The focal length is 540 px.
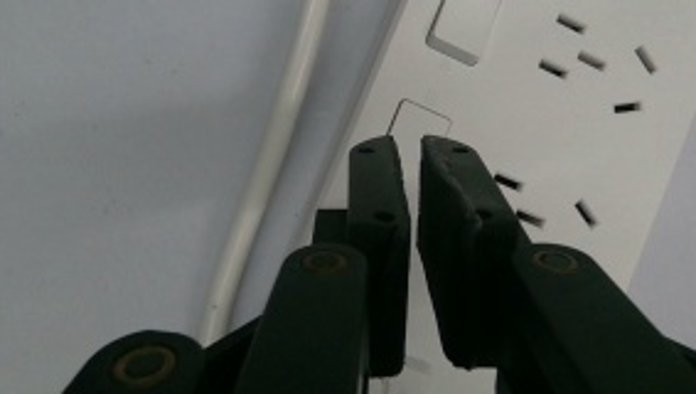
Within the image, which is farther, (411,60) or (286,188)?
(286,188)

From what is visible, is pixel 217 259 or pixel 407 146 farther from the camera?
pixel 217 259

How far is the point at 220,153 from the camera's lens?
0.150m

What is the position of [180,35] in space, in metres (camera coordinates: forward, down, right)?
(0.147, -0.044, -0.046)

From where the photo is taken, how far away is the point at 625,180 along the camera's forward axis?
0.456ft

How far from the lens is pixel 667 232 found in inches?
6.62

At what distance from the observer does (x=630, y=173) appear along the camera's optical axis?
13.9 cm

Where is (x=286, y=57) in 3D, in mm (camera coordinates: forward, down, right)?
(151, -39, -17)

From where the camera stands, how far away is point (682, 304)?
0.560ft

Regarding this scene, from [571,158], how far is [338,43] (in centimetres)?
7.2

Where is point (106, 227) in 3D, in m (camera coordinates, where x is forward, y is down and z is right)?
(0.148, 0.008, -0.065)

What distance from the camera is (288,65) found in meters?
0.137

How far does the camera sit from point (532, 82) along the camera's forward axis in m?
0.134

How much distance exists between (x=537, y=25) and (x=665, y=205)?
0.260 feet

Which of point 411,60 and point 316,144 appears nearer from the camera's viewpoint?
point 411,60

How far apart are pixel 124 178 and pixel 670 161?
14.8 cm

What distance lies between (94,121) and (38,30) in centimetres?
2.8

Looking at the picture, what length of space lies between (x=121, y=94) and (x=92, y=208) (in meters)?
0.032

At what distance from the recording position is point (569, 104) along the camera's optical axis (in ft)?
0.445

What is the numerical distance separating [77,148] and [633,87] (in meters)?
0.149

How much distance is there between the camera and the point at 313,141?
153 millimetres
